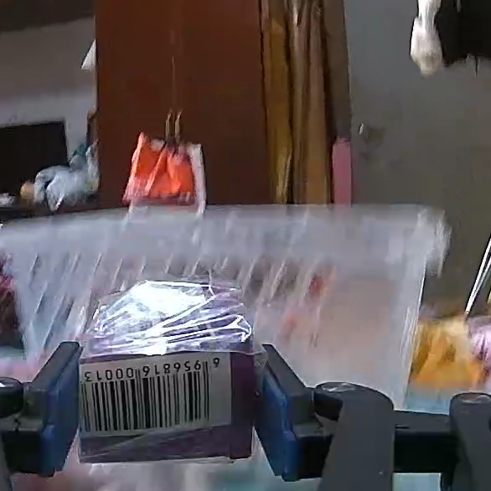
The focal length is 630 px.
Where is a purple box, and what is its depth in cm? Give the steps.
Location: (167, 388)
Edges: (80, 372), (258, 369)
Size in the image = sqrt((258 - 80)**2 + (372 - 369)**2) = 178 px
Physical size ~ 3.6 cm
Depth = focal length * physical size / size in the image = 630 * 3.6 / 178 = 12.7 cm
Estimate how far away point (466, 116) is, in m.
2.523
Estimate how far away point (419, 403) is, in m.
0.385
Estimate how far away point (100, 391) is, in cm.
12.4
